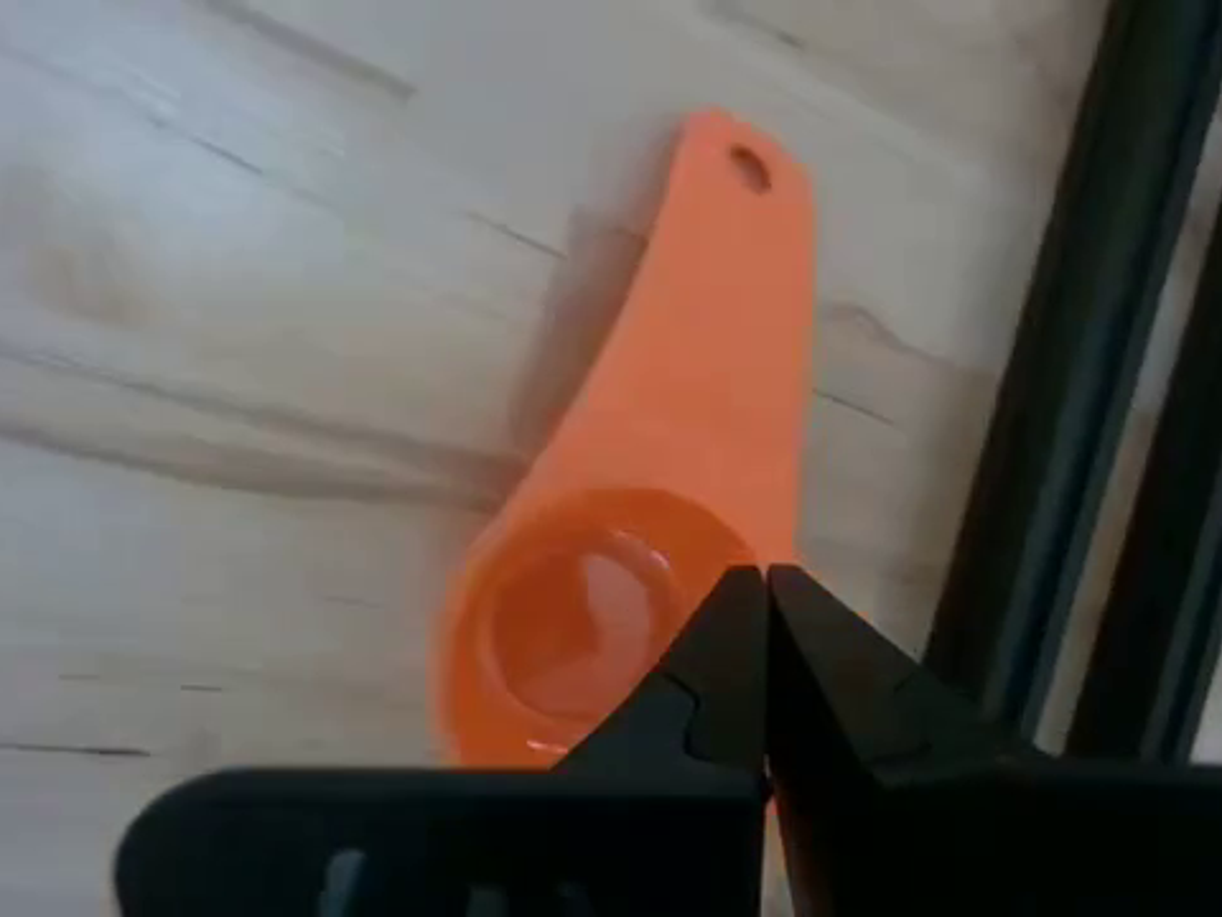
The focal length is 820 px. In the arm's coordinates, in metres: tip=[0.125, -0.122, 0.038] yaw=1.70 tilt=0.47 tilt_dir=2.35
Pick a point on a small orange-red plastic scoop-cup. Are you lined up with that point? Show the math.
Small orange-red plastic scoop-cup: pixel (650, 505)
Going straight down, the gripper lands at: (665, 554)
Offset right in the picture ≈ -0.004 m
Offset up in the picture ≈ 0.010 m
Picture right, in the arm's axes = (cos(yaw), sin(yaw)) = (cos(1.70), sin(1.70)) = (-0.129, 0.992)
Picture up, in the arm's axes = (-sin(yaw), cos(yaw)) = (-0.992, -0.129)
Move = offset right × picture right + offset up × picture up = -0.004 × (-0.129, 0.992) + 0.010 × (-0.992, -0.129) = (-0.009, -0.005) m
Goal = tip + move = (0.125, -0.122) + (-0.009, -0.005) = (0.116, -0.127) m
Distance to move = √((-0.009)² + (-0.005)²) = 0.010 m
Lined up (within 0.02 m)? 0.010 < 0.02, so yes
